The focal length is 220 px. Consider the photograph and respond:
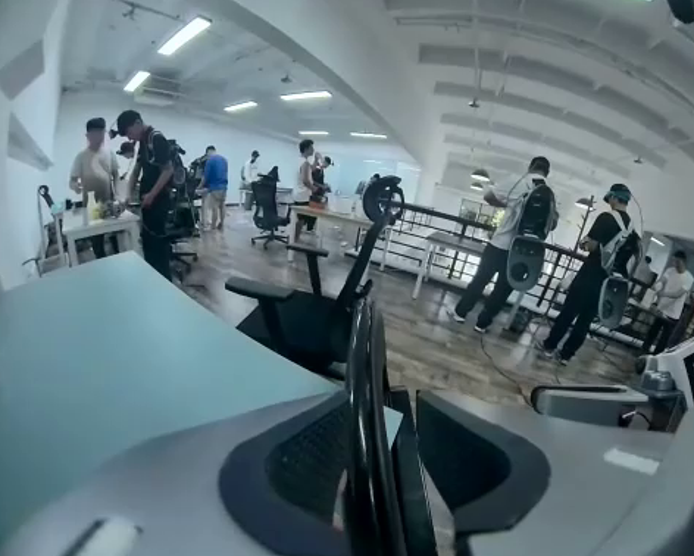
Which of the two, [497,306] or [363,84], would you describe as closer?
[497,306]

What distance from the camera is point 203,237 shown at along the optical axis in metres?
3.523

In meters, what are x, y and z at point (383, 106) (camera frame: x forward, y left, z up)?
(2.494, -0.399, 2.277)

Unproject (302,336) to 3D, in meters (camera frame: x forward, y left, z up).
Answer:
(0.925, 0.192, -0.243)

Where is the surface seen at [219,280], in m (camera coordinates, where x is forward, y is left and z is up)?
(2.281, 1.366, -0.019)

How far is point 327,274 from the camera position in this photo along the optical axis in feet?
9.260

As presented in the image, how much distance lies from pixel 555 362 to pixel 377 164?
517.4 cm

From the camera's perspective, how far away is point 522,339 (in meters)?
1.841

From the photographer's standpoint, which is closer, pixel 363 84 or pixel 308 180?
pixel 363 84

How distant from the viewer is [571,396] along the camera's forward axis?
4.40 inches

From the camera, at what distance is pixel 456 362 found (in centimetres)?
149.2

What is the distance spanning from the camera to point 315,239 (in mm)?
3889

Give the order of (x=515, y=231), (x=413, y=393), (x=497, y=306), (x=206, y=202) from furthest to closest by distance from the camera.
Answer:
(x=206, y=202)
(x=497, y=306)
(x=515, y=231)
(x=413, y=393)

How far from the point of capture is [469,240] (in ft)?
8.078

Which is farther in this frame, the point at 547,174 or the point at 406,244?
the point at 406,244

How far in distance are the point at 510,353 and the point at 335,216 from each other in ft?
7.687

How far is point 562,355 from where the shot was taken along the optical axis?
1503 mm

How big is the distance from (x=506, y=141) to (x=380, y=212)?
19.529 ft

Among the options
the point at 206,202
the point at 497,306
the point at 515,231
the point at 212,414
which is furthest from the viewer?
the point at 206,202

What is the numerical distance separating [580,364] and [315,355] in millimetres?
2576

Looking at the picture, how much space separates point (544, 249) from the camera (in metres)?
1.296

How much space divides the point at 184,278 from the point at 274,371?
2.403 m

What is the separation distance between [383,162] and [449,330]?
447.3 centimetres
